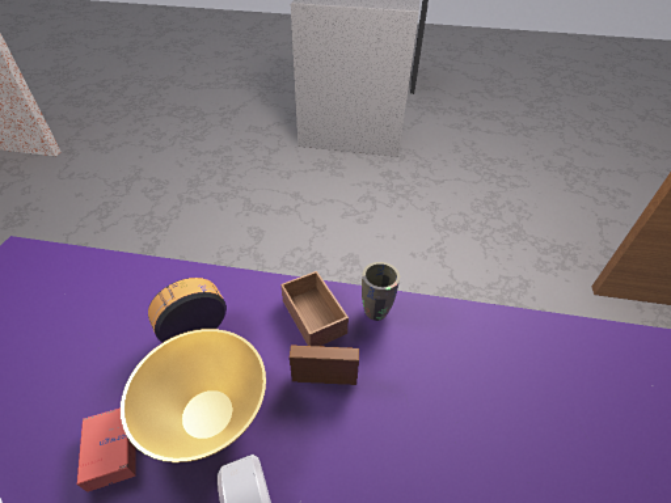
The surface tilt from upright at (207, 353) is 33°.
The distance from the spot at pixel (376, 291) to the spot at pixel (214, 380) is 21.2 cm.
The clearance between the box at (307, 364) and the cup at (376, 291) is 7.3 cm.
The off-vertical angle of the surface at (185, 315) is 0°.
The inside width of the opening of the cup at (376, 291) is 3.8 cm.
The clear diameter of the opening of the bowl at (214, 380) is 13.2 cm.
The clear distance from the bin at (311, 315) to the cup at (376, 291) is 3.0 cm.
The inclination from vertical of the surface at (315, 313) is 90°.
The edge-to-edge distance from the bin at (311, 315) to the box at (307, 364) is 2.8 cm.
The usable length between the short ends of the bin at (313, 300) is 8.3 cm.
